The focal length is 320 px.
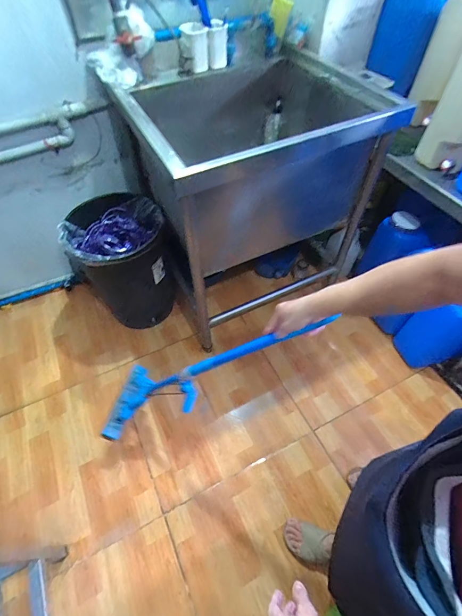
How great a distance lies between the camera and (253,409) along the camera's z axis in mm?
1411

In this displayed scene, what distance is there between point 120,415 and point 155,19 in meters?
1.34

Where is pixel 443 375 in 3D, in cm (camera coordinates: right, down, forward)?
(97.2, 30.8, 146.7)

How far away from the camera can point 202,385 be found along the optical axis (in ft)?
4.56

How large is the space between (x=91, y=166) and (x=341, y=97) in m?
1.04

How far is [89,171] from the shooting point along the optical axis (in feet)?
4.66

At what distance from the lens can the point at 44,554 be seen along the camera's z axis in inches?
40.50

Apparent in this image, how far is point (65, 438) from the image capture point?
130.3 cm

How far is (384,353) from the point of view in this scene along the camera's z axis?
4.991 ft

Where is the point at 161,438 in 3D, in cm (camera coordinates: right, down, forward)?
(-28.0, 52.2, 128.6)

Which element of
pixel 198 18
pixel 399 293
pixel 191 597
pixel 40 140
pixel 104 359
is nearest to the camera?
pixel 399 293

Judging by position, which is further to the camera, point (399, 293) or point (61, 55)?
point (61, 55)

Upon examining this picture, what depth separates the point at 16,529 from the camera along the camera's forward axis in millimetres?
1095

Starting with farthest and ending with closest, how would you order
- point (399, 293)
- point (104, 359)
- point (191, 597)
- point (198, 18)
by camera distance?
point (104, 359)
point (198, 18)
point (191, 597)
point (399, 293)

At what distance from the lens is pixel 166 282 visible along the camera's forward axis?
149.3cm

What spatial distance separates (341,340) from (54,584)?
1402mm

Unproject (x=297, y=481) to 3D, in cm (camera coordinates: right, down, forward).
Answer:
(24.4, 63.8, 118.2)

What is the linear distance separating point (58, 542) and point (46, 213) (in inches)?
52.02

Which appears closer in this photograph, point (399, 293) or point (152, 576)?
point (399, 293)

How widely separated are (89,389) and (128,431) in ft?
0.96

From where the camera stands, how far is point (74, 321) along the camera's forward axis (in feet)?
5.38

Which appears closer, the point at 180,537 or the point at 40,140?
the point at 180,537

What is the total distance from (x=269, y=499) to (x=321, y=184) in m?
1.14
